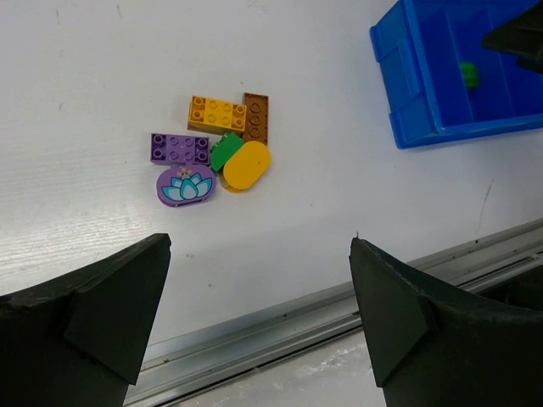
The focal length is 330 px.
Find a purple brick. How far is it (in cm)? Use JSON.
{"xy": [170, 148], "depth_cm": 36.4}
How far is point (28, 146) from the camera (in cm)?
33.8
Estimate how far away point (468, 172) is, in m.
0.524
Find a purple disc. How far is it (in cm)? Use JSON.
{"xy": [187, 184], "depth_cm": 35.4}
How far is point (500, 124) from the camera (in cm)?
44.0
